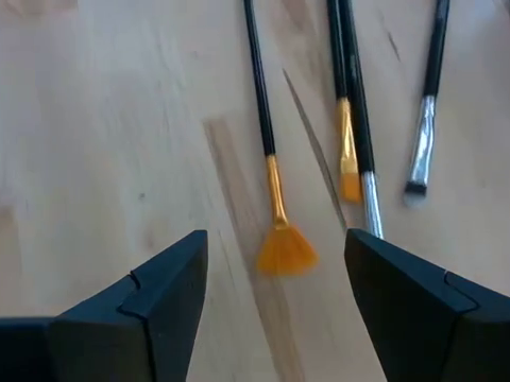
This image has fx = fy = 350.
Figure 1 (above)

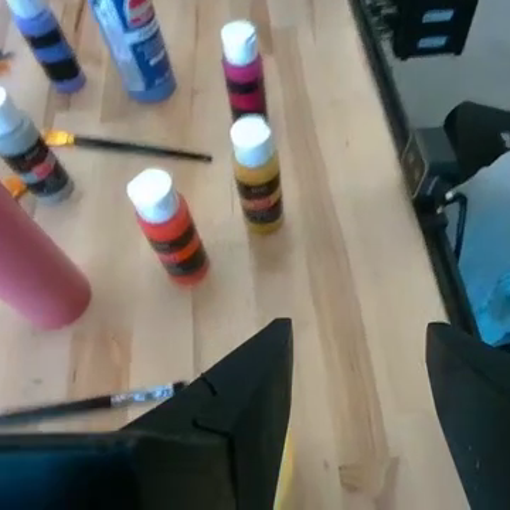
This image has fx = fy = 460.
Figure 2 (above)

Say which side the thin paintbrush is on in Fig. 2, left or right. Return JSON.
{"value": "left"}

